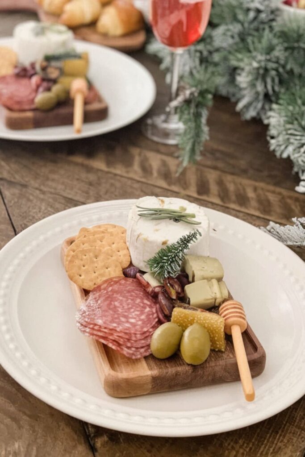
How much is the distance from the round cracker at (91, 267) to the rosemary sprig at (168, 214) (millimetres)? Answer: 85 mm.
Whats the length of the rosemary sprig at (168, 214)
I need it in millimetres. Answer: 58 mm.
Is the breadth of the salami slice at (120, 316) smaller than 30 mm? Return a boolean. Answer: False
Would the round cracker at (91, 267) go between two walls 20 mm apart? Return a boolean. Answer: False
